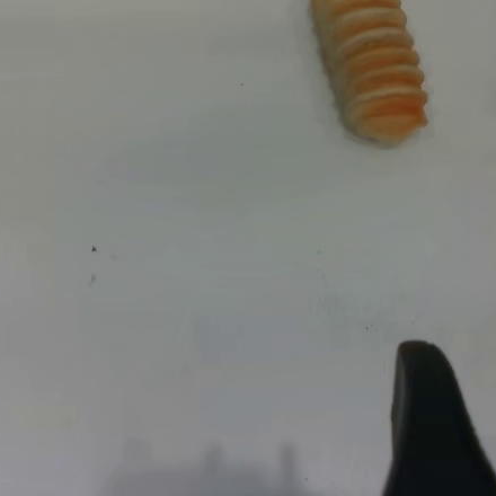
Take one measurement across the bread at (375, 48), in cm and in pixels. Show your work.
True size ≈ 7.0 cm
Endpoints: (323, 66), (412, 37)
Apparent size = √((412 − 323)² + (66 − 37)²) = 94 px
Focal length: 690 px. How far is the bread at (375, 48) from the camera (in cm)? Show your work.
Distance from the camera = focal length × true size ÷ apparent size = 690 × 7.0 ÷ 94 = 51.4 cm
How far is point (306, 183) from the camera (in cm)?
50.0
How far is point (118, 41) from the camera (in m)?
0.53
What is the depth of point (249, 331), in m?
0.46
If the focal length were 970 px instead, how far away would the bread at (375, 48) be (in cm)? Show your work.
Distance from the camera = focal length × true size ÷ apparent size = 970 × 7.0 ÷ 94 = 72.2 cm
